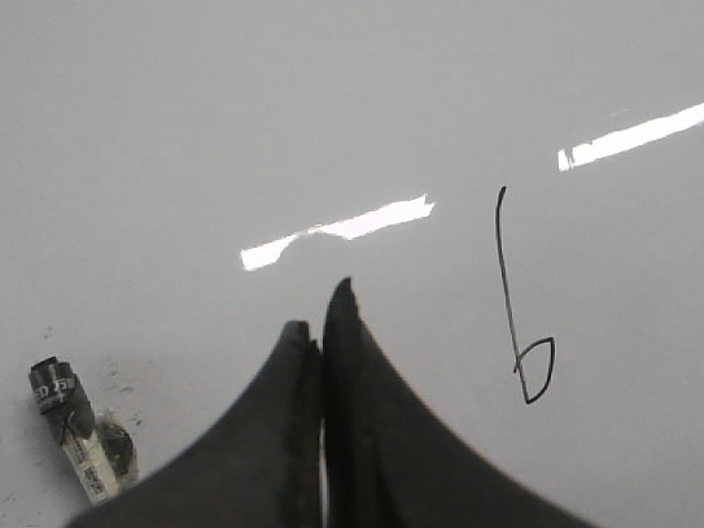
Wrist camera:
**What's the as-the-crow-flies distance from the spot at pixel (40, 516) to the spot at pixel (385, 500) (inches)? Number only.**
13.0

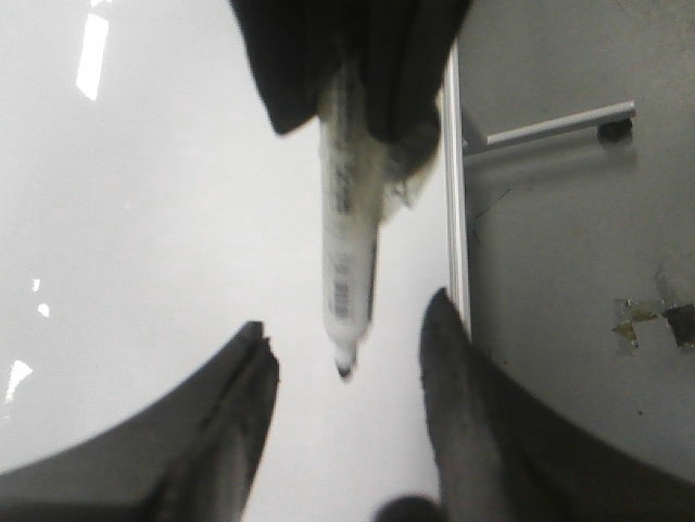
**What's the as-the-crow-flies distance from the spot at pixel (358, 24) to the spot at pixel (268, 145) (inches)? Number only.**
11.1

